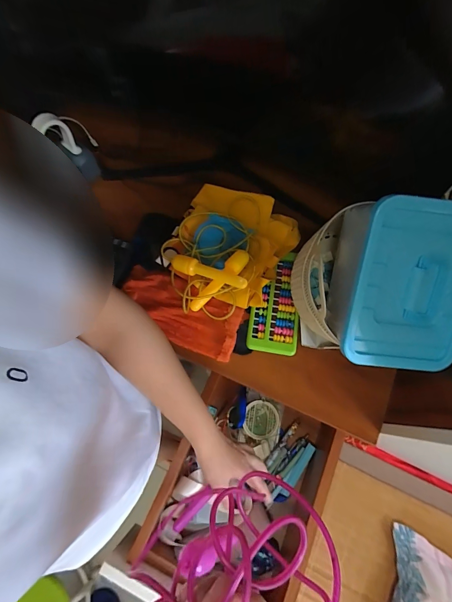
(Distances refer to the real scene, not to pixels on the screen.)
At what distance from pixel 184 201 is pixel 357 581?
980 mm

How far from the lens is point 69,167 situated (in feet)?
2.349

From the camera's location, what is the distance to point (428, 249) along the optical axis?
15.88 inches

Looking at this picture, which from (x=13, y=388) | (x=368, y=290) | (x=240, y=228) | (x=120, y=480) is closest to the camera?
(x=13, y=388)

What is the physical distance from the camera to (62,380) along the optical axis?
0.832 feet

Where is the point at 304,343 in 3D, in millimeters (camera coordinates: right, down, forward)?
(143, 77, 591)

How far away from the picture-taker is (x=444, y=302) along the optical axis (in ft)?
1.395

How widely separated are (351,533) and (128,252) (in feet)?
2.799

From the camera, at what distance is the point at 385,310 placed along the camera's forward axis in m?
0.426

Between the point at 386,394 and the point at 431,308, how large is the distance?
0.231 meters

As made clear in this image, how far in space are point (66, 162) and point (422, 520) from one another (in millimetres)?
1193

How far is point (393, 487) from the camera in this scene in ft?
2.673

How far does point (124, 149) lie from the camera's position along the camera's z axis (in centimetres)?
82.5

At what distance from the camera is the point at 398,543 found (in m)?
0.771

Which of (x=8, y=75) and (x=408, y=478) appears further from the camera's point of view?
(x=408, y=478)

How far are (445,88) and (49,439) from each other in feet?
3.907

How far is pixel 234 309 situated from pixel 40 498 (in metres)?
0.438

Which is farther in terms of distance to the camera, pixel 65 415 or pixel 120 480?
pixel 120 480

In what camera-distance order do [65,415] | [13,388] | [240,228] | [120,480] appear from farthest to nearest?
[240,228]
[120,480]
[65,415]
[13,388]

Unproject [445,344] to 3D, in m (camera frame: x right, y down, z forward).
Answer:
(0.295, 0.058, 0.439)

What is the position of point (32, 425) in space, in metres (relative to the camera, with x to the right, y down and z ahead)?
(-0.131, 0.084, 0.216)

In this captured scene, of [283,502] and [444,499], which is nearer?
[283,502]

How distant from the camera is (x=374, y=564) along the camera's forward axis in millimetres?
789
